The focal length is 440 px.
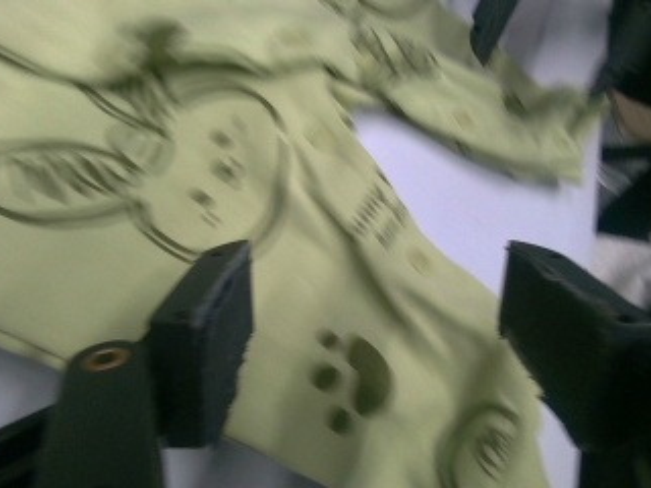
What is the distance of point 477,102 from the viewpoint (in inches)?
8.36

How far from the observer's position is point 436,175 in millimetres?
197

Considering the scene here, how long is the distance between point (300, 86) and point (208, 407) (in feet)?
0.417

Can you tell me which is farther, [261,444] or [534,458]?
[534,458]

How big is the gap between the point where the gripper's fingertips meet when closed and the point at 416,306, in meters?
0.038

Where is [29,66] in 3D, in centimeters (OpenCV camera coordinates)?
(-9.2, -5.5, 14.0)

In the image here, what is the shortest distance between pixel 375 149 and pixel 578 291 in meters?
0.128

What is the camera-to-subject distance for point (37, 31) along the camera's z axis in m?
0.143

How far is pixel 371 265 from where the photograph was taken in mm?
144

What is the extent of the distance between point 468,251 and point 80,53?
160 mm

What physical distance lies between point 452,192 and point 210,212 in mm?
110

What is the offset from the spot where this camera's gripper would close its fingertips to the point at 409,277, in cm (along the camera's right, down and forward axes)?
(1.5, 0.4, 3.4)

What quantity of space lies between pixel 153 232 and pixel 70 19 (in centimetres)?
8.2

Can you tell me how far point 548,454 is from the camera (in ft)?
0.505

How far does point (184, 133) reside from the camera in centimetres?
14.6

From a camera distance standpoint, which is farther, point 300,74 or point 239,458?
point 300,74

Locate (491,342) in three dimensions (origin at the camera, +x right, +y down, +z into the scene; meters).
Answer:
(0.056, 0.033, 0.147)

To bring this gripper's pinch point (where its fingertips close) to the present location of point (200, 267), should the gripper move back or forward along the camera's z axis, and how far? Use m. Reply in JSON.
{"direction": "back", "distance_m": 0.026}

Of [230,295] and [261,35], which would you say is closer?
[230,295]

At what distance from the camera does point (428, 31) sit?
0.766 feet

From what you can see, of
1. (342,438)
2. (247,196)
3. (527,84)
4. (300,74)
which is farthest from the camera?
(527,84)

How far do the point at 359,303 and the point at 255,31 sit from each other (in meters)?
0.106

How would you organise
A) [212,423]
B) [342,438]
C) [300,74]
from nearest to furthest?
1. [212,423]
2. [342,438]
3. [300,74]

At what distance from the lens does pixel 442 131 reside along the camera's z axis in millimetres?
200

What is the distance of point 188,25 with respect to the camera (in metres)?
0.154

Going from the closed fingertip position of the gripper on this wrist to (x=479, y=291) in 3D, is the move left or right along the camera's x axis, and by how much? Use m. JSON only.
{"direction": "right", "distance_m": 0.043}

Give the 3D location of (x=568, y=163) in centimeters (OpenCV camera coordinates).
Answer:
(12.4, -4.1, 21.9)
